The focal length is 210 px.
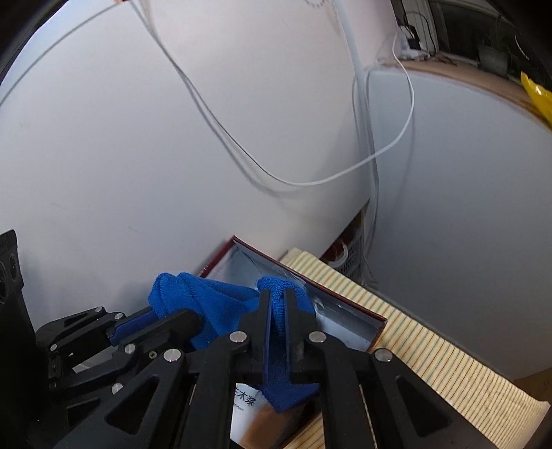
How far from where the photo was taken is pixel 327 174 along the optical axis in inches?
13.24

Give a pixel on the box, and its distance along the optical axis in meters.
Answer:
(348, 311), 0.155 meters

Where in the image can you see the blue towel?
(214, 297)

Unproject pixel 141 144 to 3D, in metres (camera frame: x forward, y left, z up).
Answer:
(0.146, 0.118, 0.083)

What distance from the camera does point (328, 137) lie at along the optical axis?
11.73 inches

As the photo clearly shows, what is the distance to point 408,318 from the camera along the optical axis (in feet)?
0.673

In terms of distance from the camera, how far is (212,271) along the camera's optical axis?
237mm

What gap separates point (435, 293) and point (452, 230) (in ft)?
0.880

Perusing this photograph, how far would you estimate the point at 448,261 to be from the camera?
0.401 meters

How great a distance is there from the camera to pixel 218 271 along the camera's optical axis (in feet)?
0.803

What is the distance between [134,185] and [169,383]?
0.173 meters

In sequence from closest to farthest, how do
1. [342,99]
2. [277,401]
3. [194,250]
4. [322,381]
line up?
[322,381] → [277,401] → [194,250] → [342,99]

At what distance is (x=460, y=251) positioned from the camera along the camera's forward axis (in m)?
0.352

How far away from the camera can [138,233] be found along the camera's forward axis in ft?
0.590

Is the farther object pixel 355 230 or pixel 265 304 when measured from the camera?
pixel 355 230

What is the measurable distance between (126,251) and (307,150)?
26.1cm

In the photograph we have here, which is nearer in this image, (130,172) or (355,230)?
(130,172)

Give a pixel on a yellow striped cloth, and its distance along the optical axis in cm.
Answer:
(431,363), 16.1 cm

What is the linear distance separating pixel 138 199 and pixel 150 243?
49mm

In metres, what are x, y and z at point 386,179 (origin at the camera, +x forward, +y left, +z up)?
(0.416, -0.244, 0.132)
